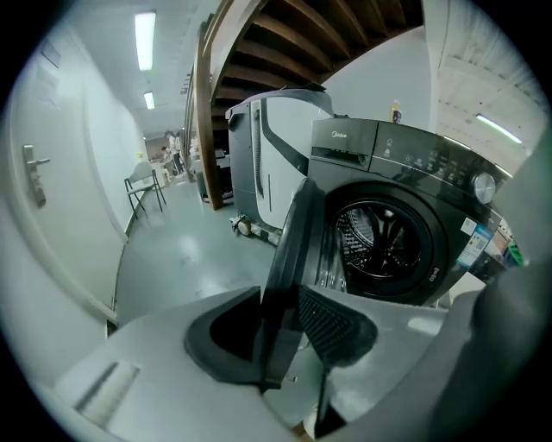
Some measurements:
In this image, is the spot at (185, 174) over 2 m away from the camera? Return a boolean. True
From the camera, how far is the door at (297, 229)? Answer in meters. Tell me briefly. Close to 0.111 m.
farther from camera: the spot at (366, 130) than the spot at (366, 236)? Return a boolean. False
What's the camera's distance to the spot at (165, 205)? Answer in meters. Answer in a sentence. It's 1.659 m away.
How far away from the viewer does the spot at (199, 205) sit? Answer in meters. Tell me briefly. About 1.641 m.
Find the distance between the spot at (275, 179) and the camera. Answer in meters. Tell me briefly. Close to 0.705 m.
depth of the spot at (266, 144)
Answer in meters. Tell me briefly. About 0.634 m.
